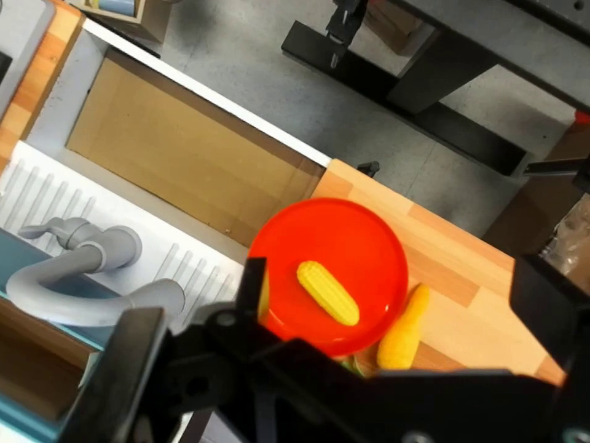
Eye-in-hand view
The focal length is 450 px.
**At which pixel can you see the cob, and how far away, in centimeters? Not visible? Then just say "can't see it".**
<329, 294>, 51.3 centimetres

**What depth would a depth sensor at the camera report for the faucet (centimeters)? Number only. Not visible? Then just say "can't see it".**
37.1

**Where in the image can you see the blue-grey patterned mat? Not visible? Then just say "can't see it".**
can't see it

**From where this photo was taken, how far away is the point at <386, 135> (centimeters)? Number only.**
111.2

